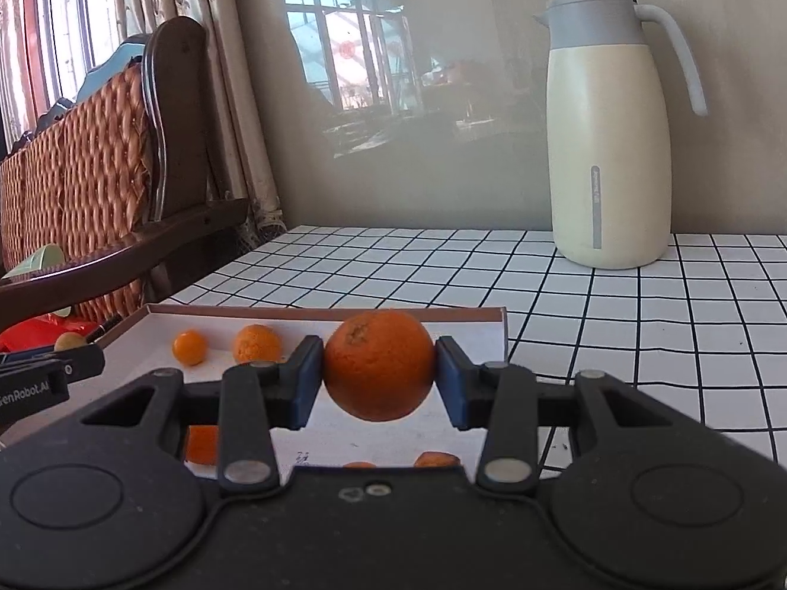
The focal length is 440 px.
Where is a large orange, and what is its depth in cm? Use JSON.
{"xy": [380, 364], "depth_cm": 11.5}
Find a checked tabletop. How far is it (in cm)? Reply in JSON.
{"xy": [687, 325], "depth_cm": 28.2}
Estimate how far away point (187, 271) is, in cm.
64.7
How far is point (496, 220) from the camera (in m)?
0.588
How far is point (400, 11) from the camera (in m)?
0.552
